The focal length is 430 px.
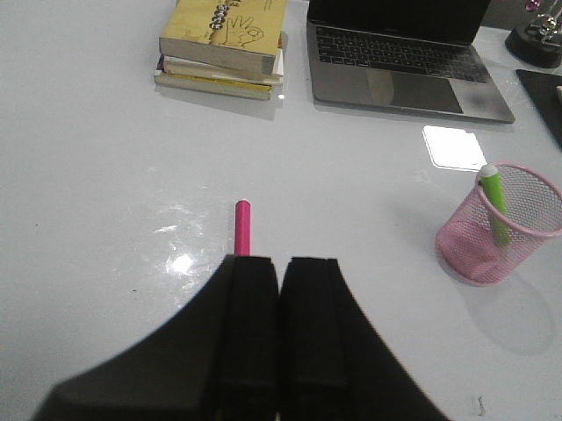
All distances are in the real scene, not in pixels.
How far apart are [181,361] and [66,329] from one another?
0.335 metres

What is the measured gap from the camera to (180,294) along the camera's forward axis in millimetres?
387

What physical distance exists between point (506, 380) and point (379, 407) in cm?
39.6

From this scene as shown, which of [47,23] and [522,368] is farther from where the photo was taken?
[47,23]

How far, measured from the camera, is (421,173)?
54.5cm

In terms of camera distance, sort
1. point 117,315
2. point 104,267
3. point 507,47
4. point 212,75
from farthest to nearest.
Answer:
1. point 507,47
2. point 212,75
3. point 104,267
4. point 117,315

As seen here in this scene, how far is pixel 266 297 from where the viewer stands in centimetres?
9.4

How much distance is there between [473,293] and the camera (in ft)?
1.450

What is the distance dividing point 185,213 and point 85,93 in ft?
0.732

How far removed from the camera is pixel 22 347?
0.337 m

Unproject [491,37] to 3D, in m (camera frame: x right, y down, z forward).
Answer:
(0.398, -0.292, 0.826)

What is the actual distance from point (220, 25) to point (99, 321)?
391 millimetres

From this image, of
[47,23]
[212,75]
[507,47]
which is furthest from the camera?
[507,47]

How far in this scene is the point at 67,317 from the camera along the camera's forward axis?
35.8 cm

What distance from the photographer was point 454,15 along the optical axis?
0.738m

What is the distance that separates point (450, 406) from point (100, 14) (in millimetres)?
674

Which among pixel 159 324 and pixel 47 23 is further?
pixel 47 23

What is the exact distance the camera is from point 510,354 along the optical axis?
40.5 cm

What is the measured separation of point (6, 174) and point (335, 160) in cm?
35.8

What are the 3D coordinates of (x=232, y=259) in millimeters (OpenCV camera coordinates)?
(-13, 18, 110)

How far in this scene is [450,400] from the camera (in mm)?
368

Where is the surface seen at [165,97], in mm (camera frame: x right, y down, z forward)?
(-150, -120, 557)
